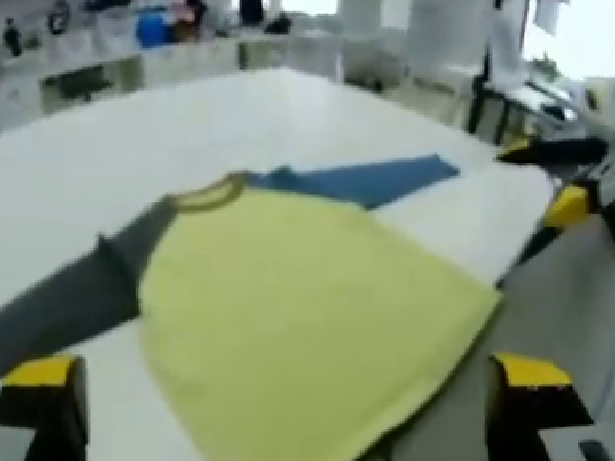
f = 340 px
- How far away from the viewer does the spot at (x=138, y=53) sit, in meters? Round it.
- Approximately 1.95 m.
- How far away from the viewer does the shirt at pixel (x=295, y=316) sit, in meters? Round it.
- Approximately 0.35 m.
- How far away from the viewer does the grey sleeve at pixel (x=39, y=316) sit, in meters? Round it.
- Approximately 0.29 m.
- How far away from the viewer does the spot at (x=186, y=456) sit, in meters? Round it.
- Approximately 0.22 m.
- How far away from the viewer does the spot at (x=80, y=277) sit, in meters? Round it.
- Approximately 0.35 m.
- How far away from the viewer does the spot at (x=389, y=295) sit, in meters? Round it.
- Approximately 0.38 m.
